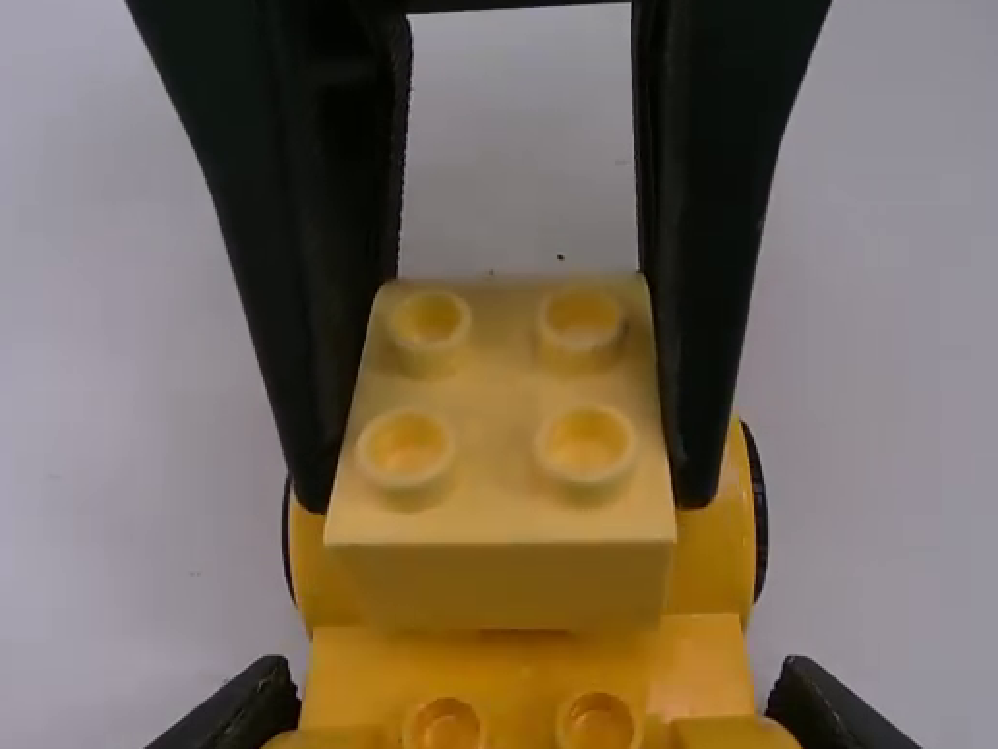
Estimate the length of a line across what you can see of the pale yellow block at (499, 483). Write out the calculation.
True size: about 4.1 cm
Endpoints: (499, 277), (499, 629)
Size in pixels = 629 - 277 = 352 px
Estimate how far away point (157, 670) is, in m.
0.11
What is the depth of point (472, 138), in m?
0.19
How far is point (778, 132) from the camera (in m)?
0.07
